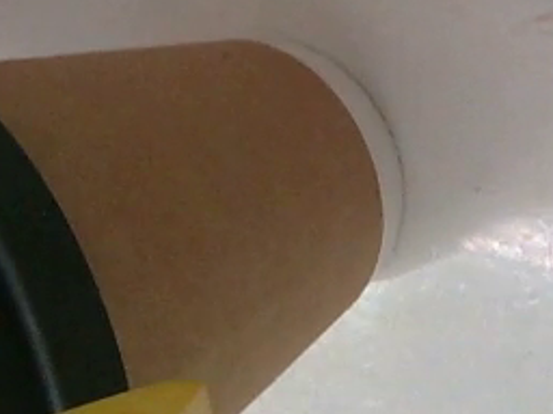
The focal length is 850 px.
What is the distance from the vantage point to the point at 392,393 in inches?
7.93

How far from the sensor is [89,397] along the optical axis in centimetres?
11.0

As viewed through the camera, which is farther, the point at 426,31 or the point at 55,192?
the point at 426,31

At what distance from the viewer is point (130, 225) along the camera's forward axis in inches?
4.76

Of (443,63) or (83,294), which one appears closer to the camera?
(83,294)

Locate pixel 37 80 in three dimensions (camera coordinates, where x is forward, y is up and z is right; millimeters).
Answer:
(130, 19, -35)

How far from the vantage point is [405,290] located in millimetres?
188

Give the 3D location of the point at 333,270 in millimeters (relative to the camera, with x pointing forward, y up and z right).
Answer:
(162, -12, 11)

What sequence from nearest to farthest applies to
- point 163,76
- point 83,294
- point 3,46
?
point 83,294 → point 163,76 → point 3,46

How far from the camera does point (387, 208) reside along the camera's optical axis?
0.176m

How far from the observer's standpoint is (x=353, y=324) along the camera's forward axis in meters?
0.202

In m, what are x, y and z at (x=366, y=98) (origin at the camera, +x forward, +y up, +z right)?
(0.177, 0.023, 0.019)

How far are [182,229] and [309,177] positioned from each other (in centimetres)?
3.4

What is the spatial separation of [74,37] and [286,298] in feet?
0.406

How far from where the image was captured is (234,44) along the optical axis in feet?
0.579

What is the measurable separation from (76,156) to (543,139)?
0.273 ft

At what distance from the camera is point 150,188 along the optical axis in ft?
0.413

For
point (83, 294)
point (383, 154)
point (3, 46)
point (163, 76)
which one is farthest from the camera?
point (3, 46)

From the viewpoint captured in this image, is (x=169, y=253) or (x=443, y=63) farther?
(x=443, y=63)

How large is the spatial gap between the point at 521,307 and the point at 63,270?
3.78 inches

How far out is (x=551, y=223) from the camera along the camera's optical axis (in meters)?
0.158

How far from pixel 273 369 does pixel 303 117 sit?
0.046 m
